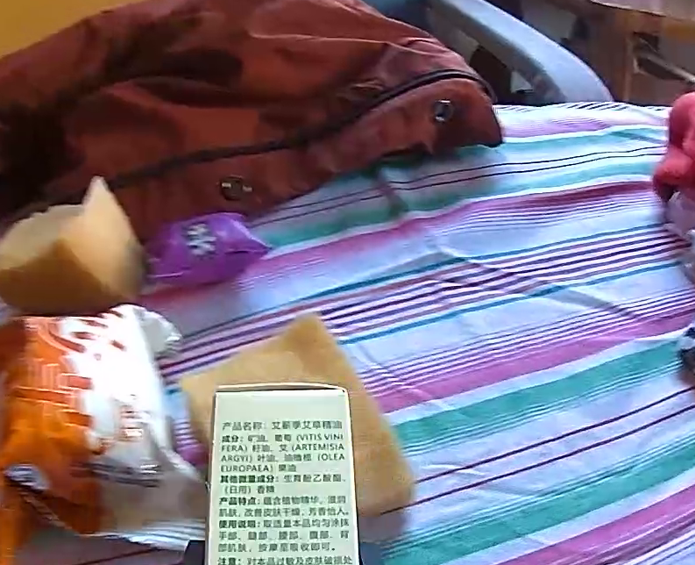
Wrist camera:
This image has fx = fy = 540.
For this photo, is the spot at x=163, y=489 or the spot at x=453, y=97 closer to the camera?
The spot at x=163, y=489.
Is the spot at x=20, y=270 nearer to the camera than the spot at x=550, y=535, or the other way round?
The spot at x=550, y=535.
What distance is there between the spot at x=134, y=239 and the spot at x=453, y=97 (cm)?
19.5 cm.
